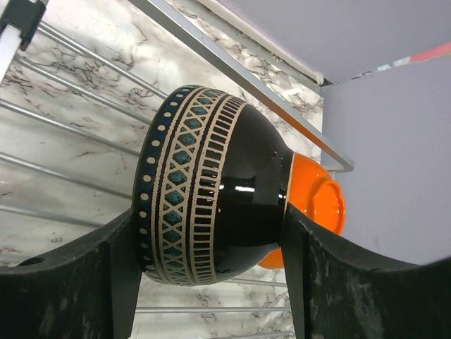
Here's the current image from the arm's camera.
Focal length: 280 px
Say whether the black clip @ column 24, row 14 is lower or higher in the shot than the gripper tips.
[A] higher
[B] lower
A
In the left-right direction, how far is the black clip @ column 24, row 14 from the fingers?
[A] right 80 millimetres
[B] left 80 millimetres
B
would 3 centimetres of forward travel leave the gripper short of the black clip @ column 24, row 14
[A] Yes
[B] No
A
